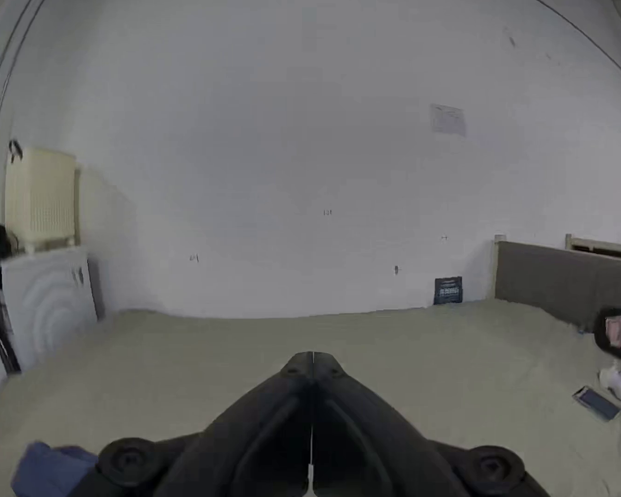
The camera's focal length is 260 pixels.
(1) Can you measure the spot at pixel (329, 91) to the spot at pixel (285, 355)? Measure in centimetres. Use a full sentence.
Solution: The spot at pixel (329, 91) and the spot at pixel (285, 355) sit about 116.3 centimeters from each other.
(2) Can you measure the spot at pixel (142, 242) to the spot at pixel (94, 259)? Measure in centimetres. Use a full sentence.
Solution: The spot at pixel (142, 242) and the spot at pixel (94, 259) sit about 36.3 centimeters from each other.
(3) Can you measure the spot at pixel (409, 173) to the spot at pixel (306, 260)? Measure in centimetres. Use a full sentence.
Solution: The spot at pixel (409, 173) and the spot at pixel (306, 260) sit about 65.7 centimeters from each other.
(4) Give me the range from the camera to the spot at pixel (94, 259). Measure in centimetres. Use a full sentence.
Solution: The camera is separated from the spot at pixel (94, 259) by 114.2 centimeters.
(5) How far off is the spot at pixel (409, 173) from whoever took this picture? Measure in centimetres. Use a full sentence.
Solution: By my estimate, the spot at pixel (409, 173) is 119.6 centimeters from the camera.
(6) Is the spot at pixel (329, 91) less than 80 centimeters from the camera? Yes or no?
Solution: No
